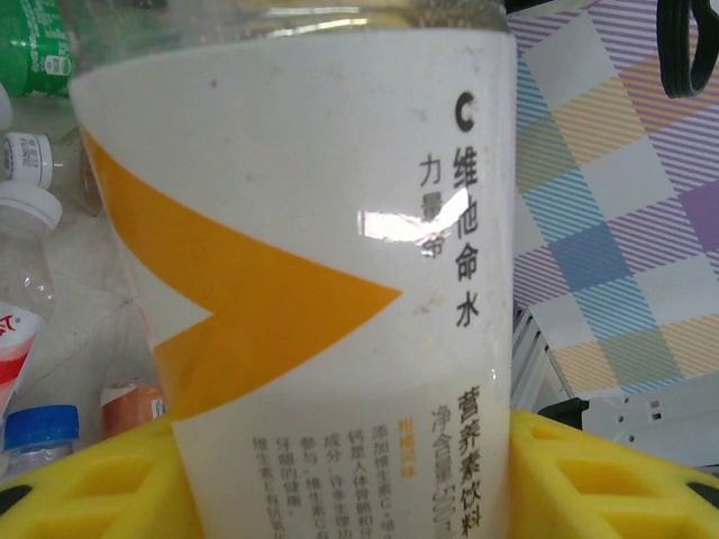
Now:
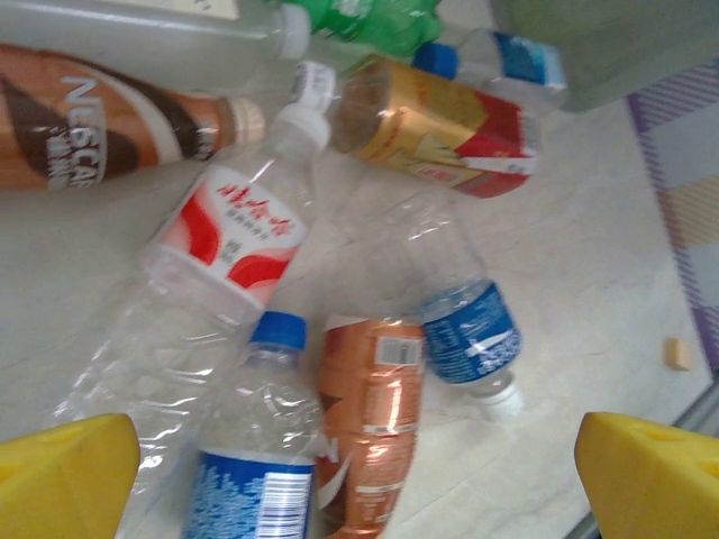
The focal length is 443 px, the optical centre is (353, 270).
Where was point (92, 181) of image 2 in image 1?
out of view
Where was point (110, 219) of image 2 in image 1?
out of view
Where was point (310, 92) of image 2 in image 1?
[23, 167]
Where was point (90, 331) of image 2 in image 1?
out of view
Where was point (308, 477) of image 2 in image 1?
out of view
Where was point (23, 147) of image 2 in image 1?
out of view
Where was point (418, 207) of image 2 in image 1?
hidden
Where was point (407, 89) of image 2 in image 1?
hidden
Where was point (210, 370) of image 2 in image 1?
out of view
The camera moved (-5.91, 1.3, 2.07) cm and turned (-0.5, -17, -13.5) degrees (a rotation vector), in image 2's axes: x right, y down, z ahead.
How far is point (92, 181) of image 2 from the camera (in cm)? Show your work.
Match in image 1: out of view, so can't triangulate
Estimated depth ≈ 19.4 cm
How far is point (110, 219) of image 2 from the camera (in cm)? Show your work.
Match in image 1: out of view, so can't triangulate
Estimated depth ≈ 22.4 cm
